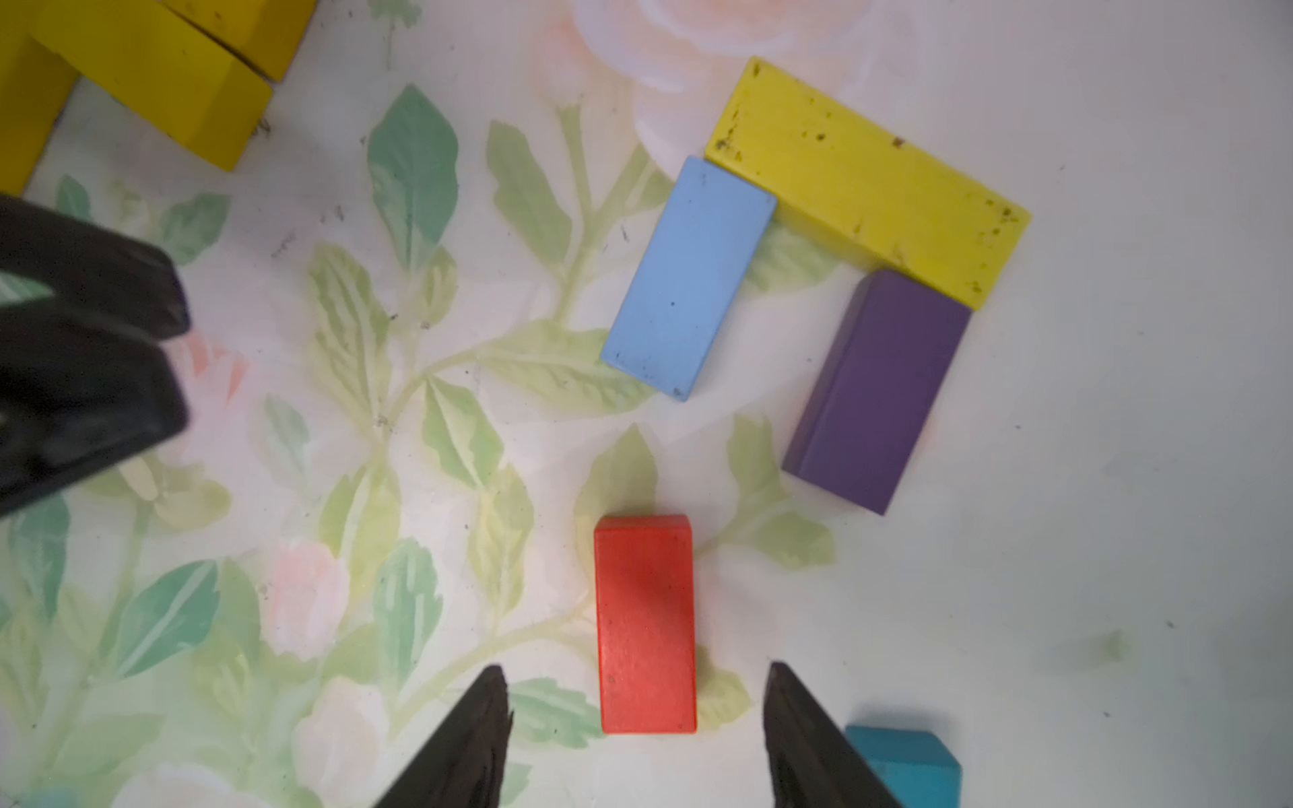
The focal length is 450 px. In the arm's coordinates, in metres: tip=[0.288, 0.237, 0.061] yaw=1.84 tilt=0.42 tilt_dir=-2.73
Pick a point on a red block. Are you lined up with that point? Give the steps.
Red block: at (648, 623)
Spot straight below the gripper: (645, 599)
Gap right in the picture: about 0.001 m
Gap up in the picture: about -0.007 m
Picture right, in the arm's axes = (cos(yaw), sin(yaw)) = (cos(1.84), sin(1.84)) = (-0.266, 0.964)
Picture up, in the arm's axes = (-sin(yaw), cos(yaw)) = (-0.964, -0.266)
Move = gap right * picture right + gap up * picture up = 0.001 * (-0.266, 0.964) + (-0.007) * (-0.964, -0.266) = (0.006, 0.003) m
New position = tip + move = (0.288, 0.237) + (0.006, 0.003) = (0.294, 0.240) m
Length of the move = sqrt(0.006^2 + 0.003^2) = 0.007 m
Lined up (within 0.02 m)? 0.007 < 0.02, so yes
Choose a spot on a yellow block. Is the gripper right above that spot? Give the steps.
Yellow block: at (867, 181)
Spot straight below the gripper: (645, 599)
Gap right in the picture: about 0.061 m
Gap up in the picture: about 0.111 m
Picture right, in the arm's axes = (cos(yaw), sin(yaw)) = (cos(1.84), sin(1.84)) = (-0.266, 0.964)
Picture up, in the arm's axes = (-sin(yaw), cos(yaw)) = (-0.964, -0.266)
Move = gap right * picture right + gap up * picture up = 0.061 * (-0.266, 0.964) + 0.111 * (-0.964, -0.266) = (-0.123, 0.029) m
New position = tip + move = (0.288, 0.237) + (-0.123, 0.029) = (0.165, 0.266) m
Length of the move = sqrt((-0.123)^2 + 0.029^2) = 0.126 m
Lined up (within 0.02 m)? 0.126 >= 0.02, so no
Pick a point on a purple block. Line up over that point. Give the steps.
Purple block: at (878, 393)
Spot straight below the gripper: (645, 599)
Gap right in the picture: about 0.066 m
Gap up in the picture: about 0.056 m
Picture right, in the arm's axes = (cos(yaw), sin(yaw)) = (cos(1.84), sin(1.84)) = (-0.266, 0.964)
Picture up, in the arm's axes = (-sin(yaw), cos(yaw)) = (-0.964, -0.266)
Move = gap right * picture right + gap up * picture up = 0.066 * (-0.266, 0.964) + 0.056 * (-0.964, -0.266) = (-0.072, 0.049) m
New position = tip + move = (0.288, 0.237) + (-0.072, 0.049) = (0.216, 0.286) m
Length of the move = sqrt((-0.072)^2 + 0.049^2) = 0.087 m
Already lined up (within 0.02 m)? 0.087 >= 0.02, so no
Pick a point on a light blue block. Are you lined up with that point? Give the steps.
Light blue block: at (687, 278)
Spot straight below the gripper: (645, 599)
Gap right in the picture: about 0.011 m
Gap up in the picture: about 0.086 m
Picture right, in the arm's axes = (cos(yaw), sin(yaw)) = (cos(1.84), sin(1.84)) = (-0.266, 0.964)
Picture up, in the arm's axes = (-sin(yaw), cos(yaw)) = (-0.964, -0.266)
Move = gap right * picture right + gap up * picture up = 0.011 * (-0.266, 0.964) + 0.086 * (-0.964, -0.266) = (-0.086, -0.012) m
New position = tip + move = (0.288, 0.237) + (-0.086, -0.012) = (0.202, 0.225) m
Length of the move = sqrt((-0.086)^2 + (-0.012)^2) = 0.087 m
Lined up (within 0.02 m)? 0.087 >= 0.02, so no
